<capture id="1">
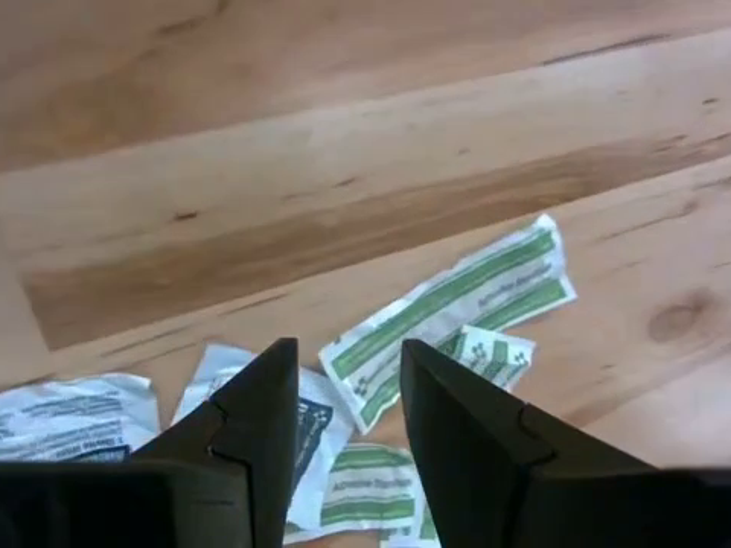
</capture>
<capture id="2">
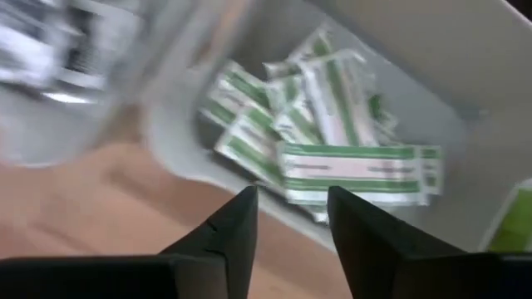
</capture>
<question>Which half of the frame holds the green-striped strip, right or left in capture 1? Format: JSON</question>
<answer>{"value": "right"}</answer>
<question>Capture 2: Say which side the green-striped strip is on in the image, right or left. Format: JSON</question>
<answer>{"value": "right"}</answer>
